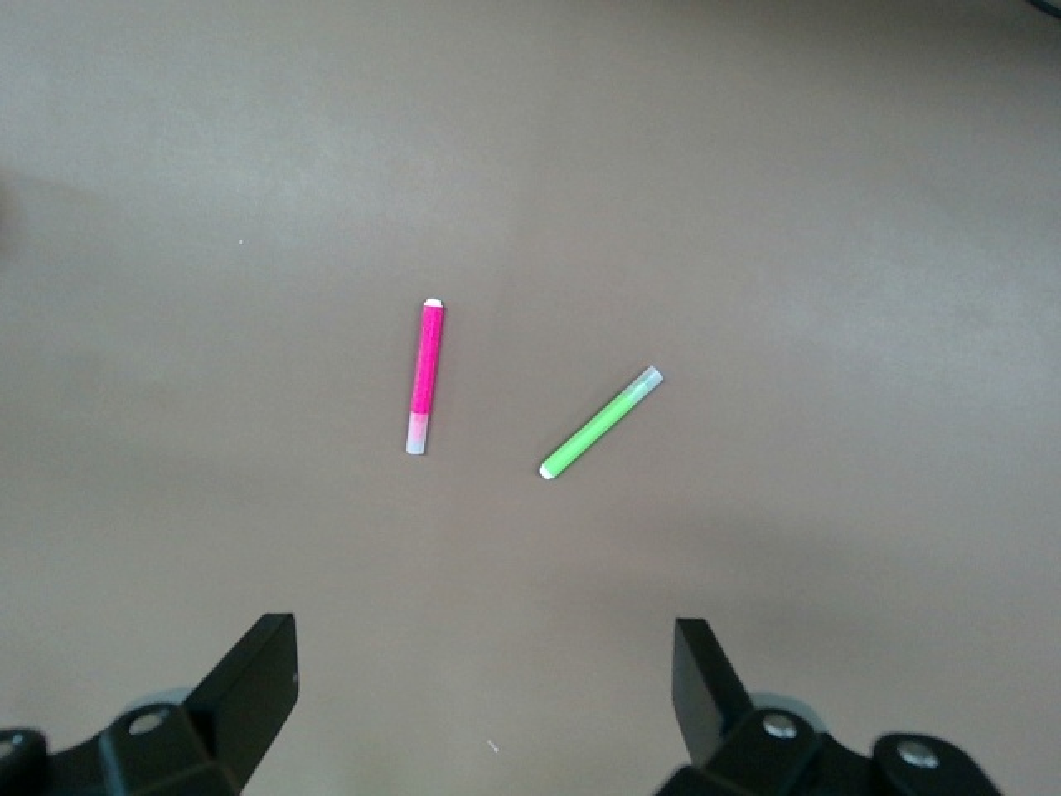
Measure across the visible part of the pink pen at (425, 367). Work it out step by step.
Actual span: about 13.4 cm
Endpoints: (415, 454), (434, 299)
Apparent span = sqrt((434 - 415)^2 + (454 - 299)^2) = 156 px
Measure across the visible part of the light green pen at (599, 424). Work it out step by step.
Actual span: about 13.3 cm
Endpoints: (542, 476), (658, 372)
Apparent span = sqrt((658 - 542)^2 + (476 - 372)^2) = 156 px
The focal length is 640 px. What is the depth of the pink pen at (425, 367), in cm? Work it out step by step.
Depth = focal length * actual span / apparent span = 640 * 13.4 / 156 = 55.0 cm
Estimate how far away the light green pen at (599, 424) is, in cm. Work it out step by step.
Depth = focal length * actual span / apparent span = 640 * 13.3 / 156 = 54.6 cm
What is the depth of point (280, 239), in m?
0.540
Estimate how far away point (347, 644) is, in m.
0.586
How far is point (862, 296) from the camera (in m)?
0.540
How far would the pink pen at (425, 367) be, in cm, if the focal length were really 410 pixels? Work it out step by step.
Depth = focal length * actual span / apparent span = 410 * 13.4 / 156 = 35.2 cm
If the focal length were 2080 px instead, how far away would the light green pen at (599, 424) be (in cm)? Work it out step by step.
Depth = focal length * actual span / apparent span = 2080 * 13.3 / 156 = 177.3 cm
